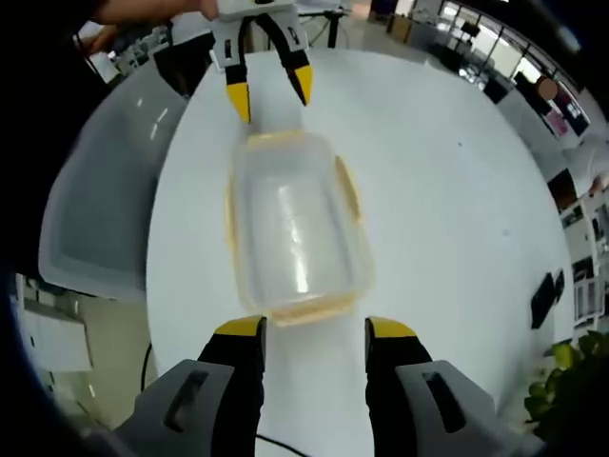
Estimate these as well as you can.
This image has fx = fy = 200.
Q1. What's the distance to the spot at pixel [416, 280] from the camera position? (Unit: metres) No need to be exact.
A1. 0.22 m.

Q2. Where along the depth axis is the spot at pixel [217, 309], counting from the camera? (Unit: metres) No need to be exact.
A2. 0.20 m.

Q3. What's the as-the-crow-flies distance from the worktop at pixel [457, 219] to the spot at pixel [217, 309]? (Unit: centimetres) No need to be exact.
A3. 35 cm.

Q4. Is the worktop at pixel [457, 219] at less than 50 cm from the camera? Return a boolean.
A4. True

